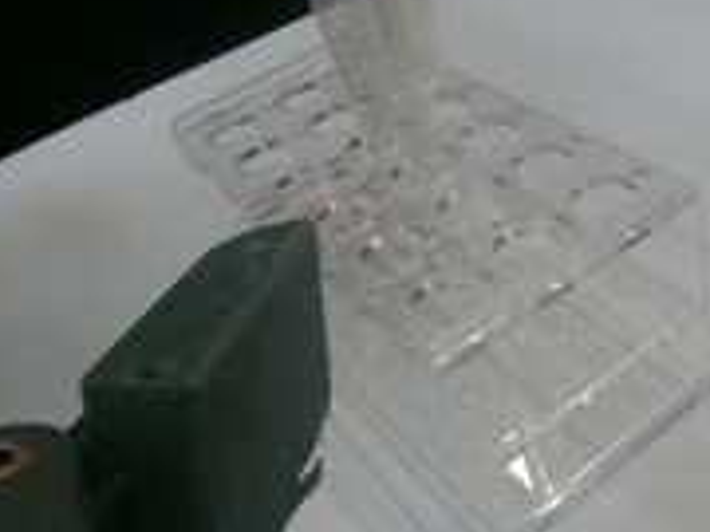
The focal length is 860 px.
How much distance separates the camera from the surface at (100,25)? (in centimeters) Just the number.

88.0

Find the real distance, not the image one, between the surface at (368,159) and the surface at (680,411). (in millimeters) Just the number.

113

